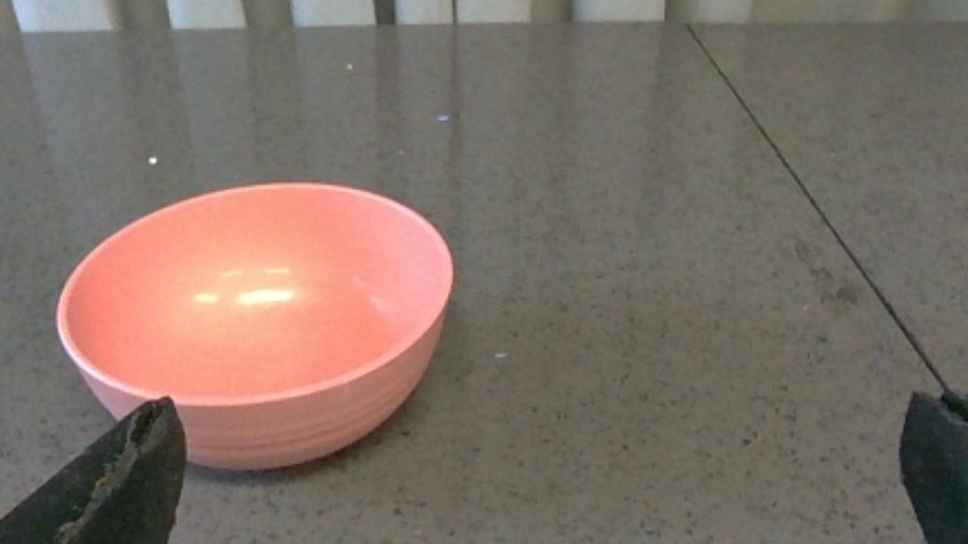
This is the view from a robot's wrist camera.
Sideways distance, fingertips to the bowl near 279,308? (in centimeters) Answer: Approximately 7.8 centimeters to the left.
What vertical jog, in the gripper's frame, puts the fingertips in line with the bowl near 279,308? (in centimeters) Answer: It's 15.2 centimeters down.
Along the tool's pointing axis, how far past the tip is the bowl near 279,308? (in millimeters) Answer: 231 millimeters more.
